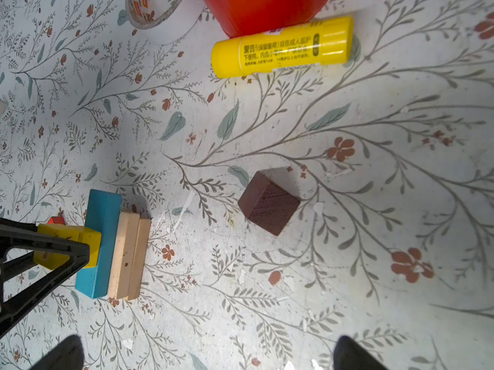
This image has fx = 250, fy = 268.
Would pulling the yellow cube @ (77, 233) toward the yellow printed tube mean dragging it to the left in the image? Return JSON.
Answer:
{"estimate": "no"}
Viewing this image upside down (turned, not mirrored), which side of the yellow cube @ (77, 233) is the yellow printed tube on, left or right? Return JSON.
Answer:
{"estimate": "left"}
If you pan a magnifier downward starting at the photo's top edge, which of the yellow printed tube or the yellow cube @ (77, 233) does it pass over first? Return JSON.
Answer:
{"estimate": "the yellow printed tube"}
